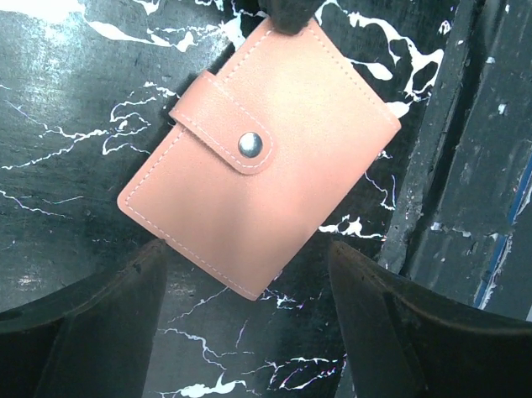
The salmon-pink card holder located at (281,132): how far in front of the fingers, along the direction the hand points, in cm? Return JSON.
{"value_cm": 3.3}
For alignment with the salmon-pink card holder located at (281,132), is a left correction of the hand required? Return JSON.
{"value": false}
